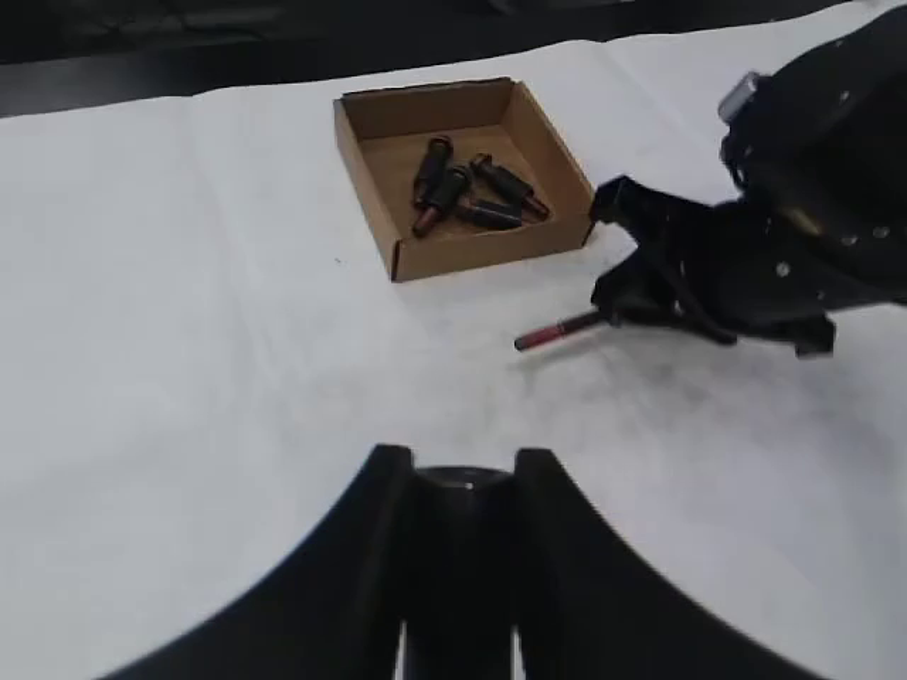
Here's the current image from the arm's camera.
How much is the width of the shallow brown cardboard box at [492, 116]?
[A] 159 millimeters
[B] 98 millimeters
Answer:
[A] 159 millimeters
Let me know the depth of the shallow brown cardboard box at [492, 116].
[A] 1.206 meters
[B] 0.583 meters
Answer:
[B] 0.583 meters
